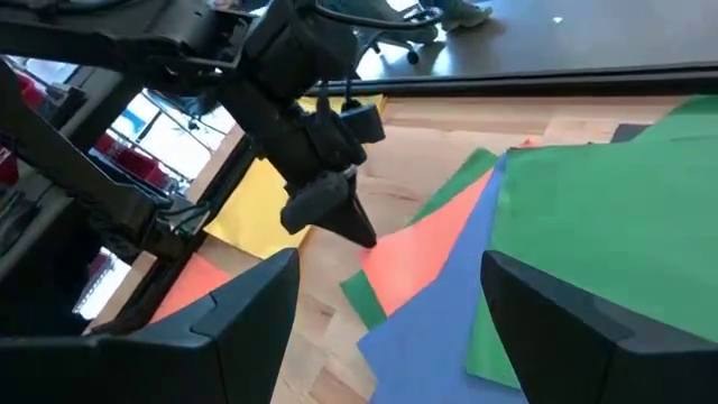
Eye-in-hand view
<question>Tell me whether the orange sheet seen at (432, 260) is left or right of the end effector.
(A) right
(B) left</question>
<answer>(A)</answer>
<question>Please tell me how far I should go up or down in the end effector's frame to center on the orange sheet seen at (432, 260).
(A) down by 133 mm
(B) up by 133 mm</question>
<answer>(A)</answer>
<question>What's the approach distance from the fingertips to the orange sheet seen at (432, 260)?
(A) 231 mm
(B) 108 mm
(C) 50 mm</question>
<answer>(A)</answer>
